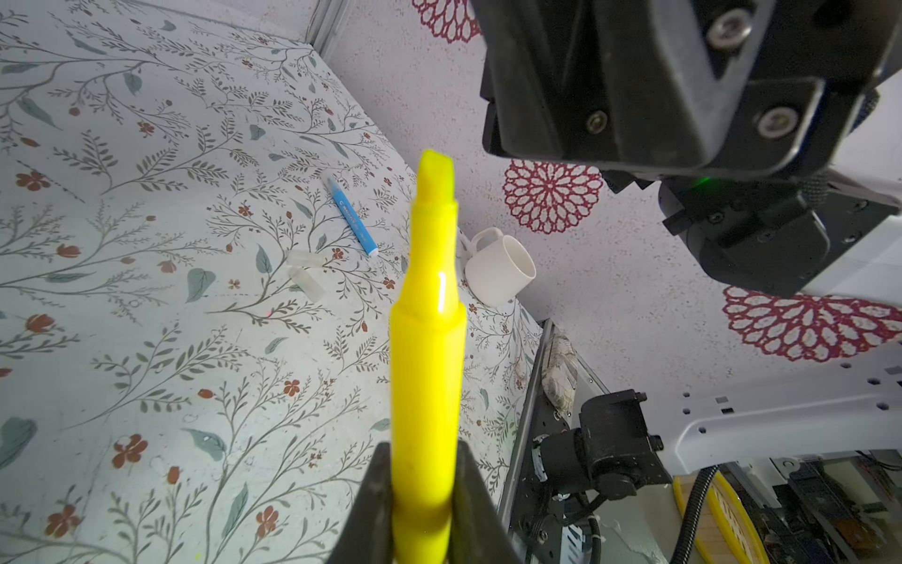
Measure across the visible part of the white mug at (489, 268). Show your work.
Real size: about 11.8 cm
Edge pixels: (466, 276), (529, 255)
Apparent size = sqrt((529 - 466)^2 + (276 - 255)^2) = 66 px
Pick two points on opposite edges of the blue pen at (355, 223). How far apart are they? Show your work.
Real size: about 12.1 cm
Edge pixels: (326, 176), (375, 255)
Apparent size = sqrt((375 - 326)^2 + (255 - 176)^2) = 93 px
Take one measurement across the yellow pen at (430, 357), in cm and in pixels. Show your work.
Real size: about 1.4 cm
Edge pixels: (390, 357), (463, 357)
Apparent size = 463 - 390 = 73 px
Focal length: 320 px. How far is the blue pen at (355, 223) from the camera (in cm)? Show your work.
Distance from the camera = focal length * real size / apparent size = 320 * 12.1 / 93 = 41.6 cm
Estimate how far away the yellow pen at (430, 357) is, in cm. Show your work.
Distance from the camera = focal length * real size / apparent size = 320 * 1.4 / 73 = 6.1 cm
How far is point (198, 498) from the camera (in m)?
0.196
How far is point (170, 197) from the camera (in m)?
0.281
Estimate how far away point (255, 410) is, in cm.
23.9
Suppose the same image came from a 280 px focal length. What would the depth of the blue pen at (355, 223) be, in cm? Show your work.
Distance from the camera = focal length * real size / apparent size = 280 * 12.1 / 93 = 36.4 cm
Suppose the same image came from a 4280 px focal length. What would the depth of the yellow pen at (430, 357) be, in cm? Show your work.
Distance from the camera = focal length * real size / apparent size = 4280 * 1.4 / 73 = 82.1 cm
